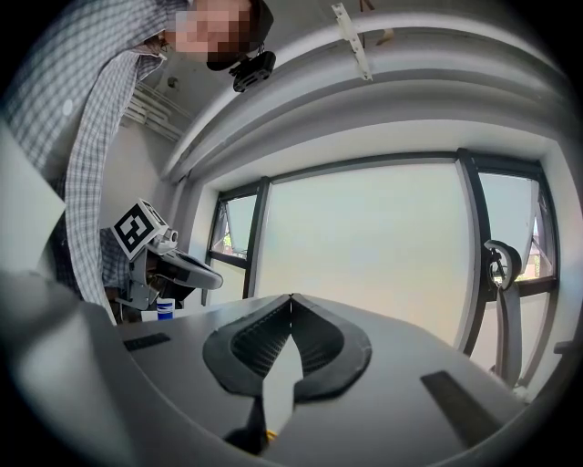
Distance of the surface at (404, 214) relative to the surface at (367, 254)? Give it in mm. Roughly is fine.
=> 345mm
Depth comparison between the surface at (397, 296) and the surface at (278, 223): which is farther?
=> the surface at (278, 223)
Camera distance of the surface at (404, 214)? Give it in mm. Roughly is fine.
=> 719mm
